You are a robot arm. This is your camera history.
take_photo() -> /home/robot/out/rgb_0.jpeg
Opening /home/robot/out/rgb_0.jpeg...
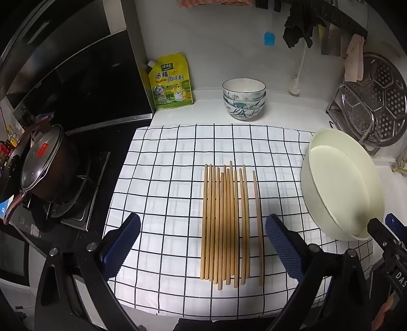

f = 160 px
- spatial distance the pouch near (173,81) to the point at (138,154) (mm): 250
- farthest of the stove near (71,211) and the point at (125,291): stove near (71,211)
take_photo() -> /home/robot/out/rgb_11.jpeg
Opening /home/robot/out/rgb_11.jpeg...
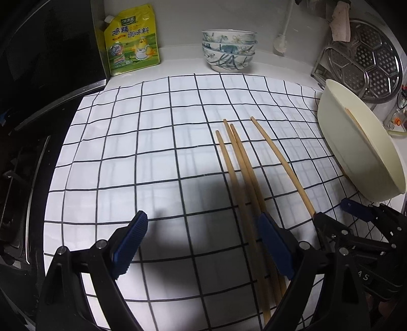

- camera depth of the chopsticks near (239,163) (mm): 174
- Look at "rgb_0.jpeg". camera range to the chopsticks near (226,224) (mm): 281
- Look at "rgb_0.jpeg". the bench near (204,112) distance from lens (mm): 461
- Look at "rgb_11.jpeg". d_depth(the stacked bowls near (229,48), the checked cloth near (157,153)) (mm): 49
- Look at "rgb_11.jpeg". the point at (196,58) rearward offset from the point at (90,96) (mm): 122
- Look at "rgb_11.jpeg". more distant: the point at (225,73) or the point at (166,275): point at (225,73)
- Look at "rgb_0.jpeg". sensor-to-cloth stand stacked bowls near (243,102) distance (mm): 352
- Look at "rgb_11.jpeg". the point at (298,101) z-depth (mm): 266
